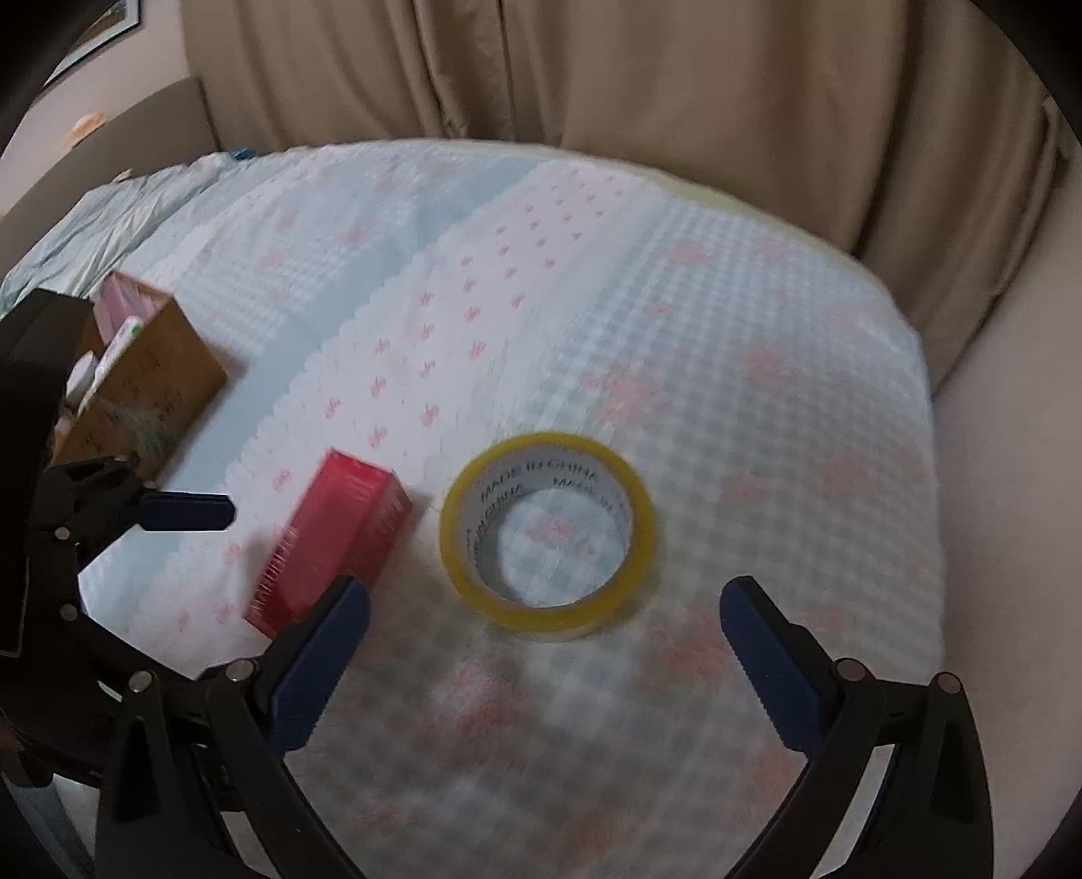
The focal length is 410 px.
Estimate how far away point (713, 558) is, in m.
0.20
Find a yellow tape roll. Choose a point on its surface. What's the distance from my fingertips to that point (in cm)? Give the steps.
Where the fingertips would meet: pixel (545, 575), depth ≈ 12.9 cm
Yellow tape roll: pixel (520, 465), depth ≈ 19.8 cm
Ahead = object depth - fingertip depth = 19.8 - 12.9 = 6.9 cm
Right of the fingertips ≈ -1.1 cm
Down from the fingertips ≈ -3.4 cm
Straight-line distance = sqrt(ahead^2 + right^2 + down^2) = sqrt(6.9^2 + (-1.1)^2 + (-3.4)^2) = 7.8 cm
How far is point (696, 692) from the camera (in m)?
0.16
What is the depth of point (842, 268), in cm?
36.3
